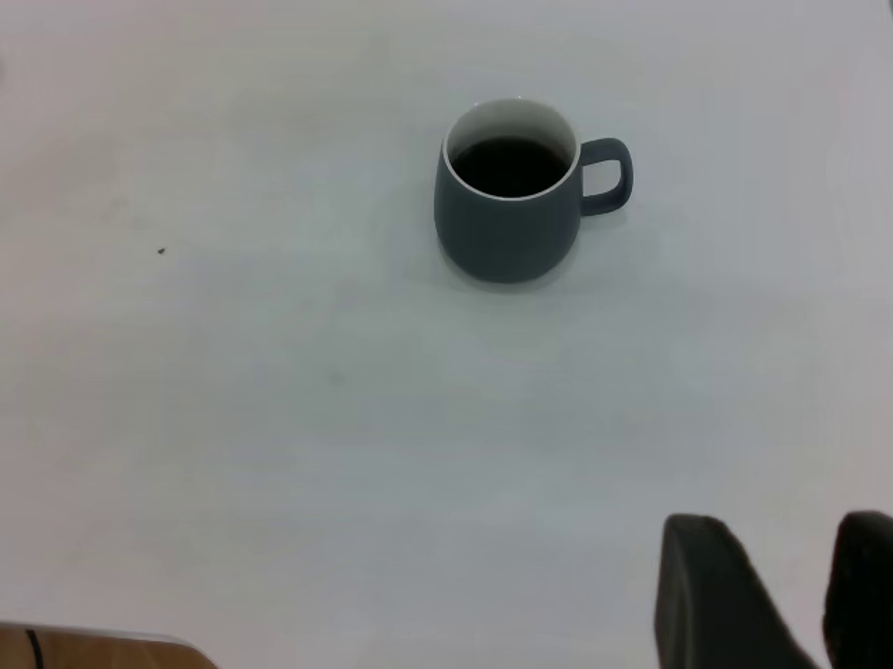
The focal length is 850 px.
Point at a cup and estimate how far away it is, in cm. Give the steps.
Pixel: (509, 147)
Opposite edges: (443, 248), (574, 132)
Size in pixels = sqrt((574 - 443)^2 + (248 - 132)^2) = 175 px
Actual size: about 11.0 cm
Distance from the camera = focal length * actual size / size in pixels = 850 * 11.0 / 175 = 53.4 cm
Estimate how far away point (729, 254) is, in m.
0.578
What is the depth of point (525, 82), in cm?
65.6
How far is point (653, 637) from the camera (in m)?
0.458
